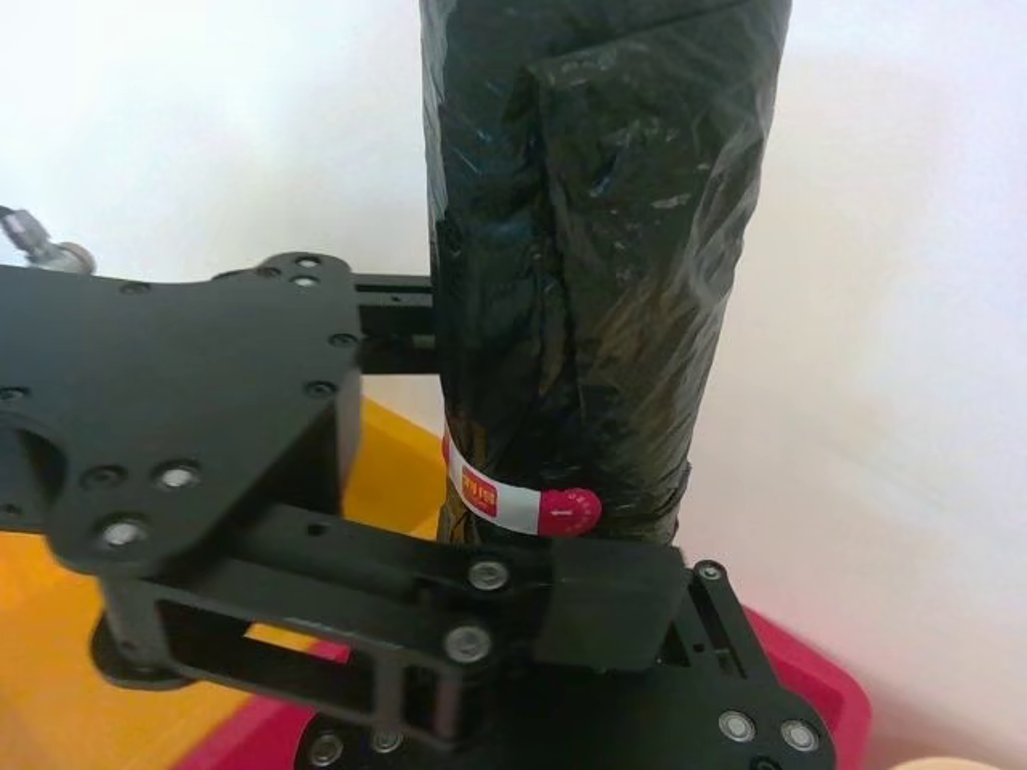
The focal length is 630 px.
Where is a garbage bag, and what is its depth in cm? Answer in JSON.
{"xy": [597, 129], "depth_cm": 7.7}
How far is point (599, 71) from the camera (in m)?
0.074
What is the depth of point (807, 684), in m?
0.244
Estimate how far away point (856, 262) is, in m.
0.186
